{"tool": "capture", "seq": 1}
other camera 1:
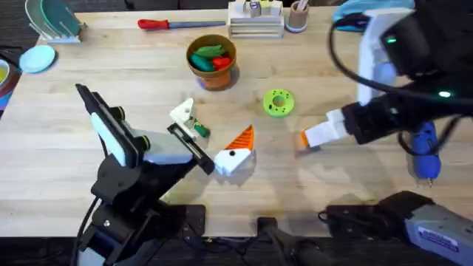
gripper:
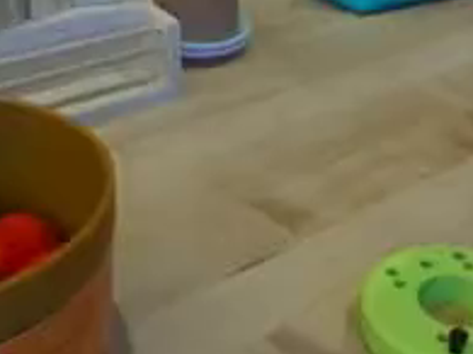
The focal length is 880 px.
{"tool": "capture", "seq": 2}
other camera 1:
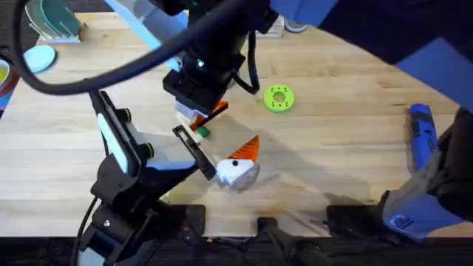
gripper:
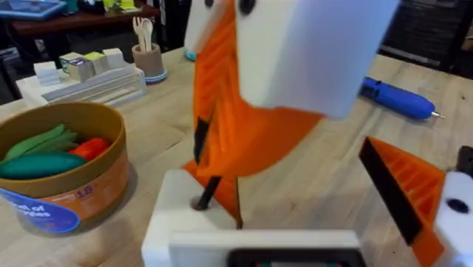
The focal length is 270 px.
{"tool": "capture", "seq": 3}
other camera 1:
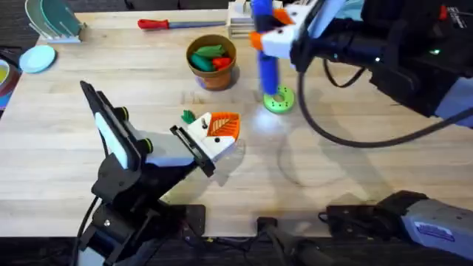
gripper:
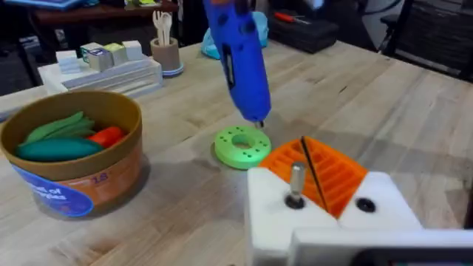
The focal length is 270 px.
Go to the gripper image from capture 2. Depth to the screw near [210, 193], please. around 117 mm
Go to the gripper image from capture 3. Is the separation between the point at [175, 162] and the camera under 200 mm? no
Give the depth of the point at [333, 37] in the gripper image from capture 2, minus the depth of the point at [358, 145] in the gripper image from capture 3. -392 mm
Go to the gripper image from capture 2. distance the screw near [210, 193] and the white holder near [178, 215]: around 18 mm
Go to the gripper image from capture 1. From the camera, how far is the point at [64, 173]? around 376 mm
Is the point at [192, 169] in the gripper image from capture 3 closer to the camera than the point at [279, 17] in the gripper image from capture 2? no
